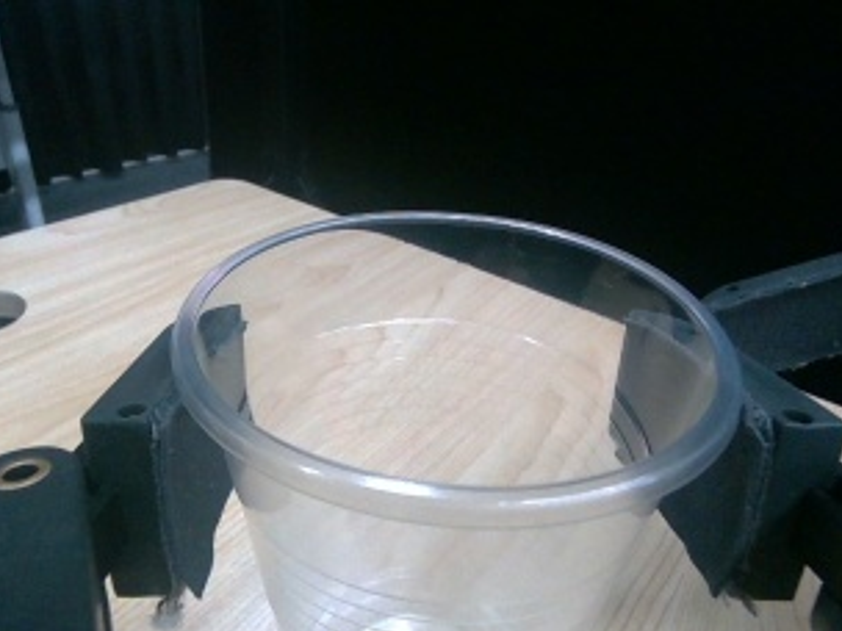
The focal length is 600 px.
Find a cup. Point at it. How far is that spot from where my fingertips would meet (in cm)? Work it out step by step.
Where the fingertips would meet: at (428, 372), depth ≈ 11.4 cm
Cup: at (361, 422), depth ≈ 13.6 cm
Ahead = object depth − fingertip depth = 13.6 − 11.4 = 2.2 cm
Right of the fingertips ≈ -1.3 cm
Down from the fingertips ≈ 1.3 cm
Total distance = √(ahead² + right² + down²) = √(2.2² + (-1.3)² + 1.3²) = 2.9 cm
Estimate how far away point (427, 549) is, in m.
0.06
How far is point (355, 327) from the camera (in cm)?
12.9
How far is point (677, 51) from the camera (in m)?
0.73
